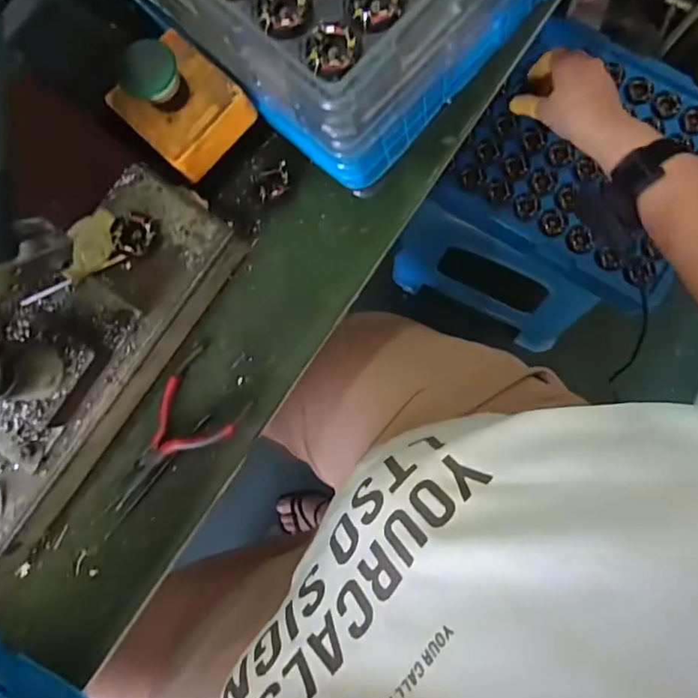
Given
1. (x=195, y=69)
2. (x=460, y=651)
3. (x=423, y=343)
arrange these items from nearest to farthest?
(x=460, y=651)
(x=195, y=69)
(x=423, y=343)

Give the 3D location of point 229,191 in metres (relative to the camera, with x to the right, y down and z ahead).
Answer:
(-0.096, -0.128, 0.410)

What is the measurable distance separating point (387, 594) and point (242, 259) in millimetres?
255

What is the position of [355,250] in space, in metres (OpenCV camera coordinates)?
(0.005, -0.078, 0.398)

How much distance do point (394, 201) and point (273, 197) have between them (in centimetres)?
9.4

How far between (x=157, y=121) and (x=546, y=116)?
1.199ft

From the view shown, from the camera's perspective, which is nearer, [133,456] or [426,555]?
[426,555]

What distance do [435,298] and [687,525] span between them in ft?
3.089

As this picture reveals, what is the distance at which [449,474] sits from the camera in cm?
28.7

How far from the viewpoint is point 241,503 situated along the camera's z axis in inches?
36.66

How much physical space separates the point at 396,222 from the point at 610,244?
0.343 metres

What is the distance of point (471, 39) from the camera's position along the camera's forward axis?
0.327m

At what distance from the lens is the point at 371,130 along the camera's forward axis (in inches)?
12.41

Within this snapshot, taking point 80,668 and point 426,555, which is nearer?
point 426,555

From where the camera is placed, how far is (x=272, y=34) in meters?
0.287

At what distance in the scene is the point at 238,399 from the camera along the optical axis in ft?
1.312

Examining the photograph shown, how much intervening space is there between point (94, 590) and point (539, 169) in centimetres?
62.5

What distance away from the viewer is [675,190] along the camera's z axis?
14.85 inches

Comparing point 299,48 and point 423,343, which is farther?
point 423,343

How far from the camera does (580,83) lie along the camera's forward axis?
469 mm

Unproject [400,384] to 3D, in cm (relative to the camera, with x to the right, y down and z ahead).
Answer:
(5.3, 3.4, 52.7)

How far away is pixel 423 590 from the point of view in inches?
10.12

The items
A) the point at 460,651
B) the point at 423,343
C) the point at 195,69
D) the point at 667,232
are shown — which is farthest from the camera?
the point at 423,343
